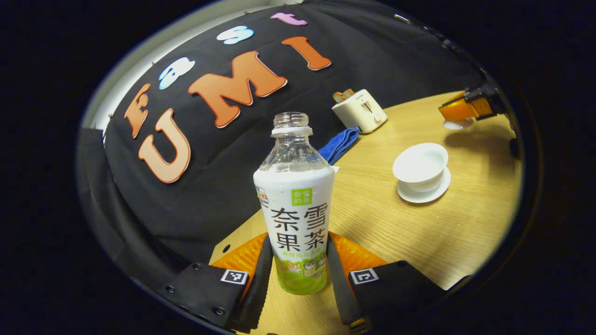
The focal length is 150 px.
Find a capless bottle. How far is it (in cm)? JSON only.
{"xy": [296, 209], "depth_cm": 9.3}
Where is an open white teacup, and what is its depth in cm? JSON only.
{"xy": [420, 166], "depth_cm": 16.3}
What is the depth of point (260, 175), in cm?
9.8
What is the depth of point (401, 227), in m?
0.163
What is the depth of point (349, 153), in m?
0.532
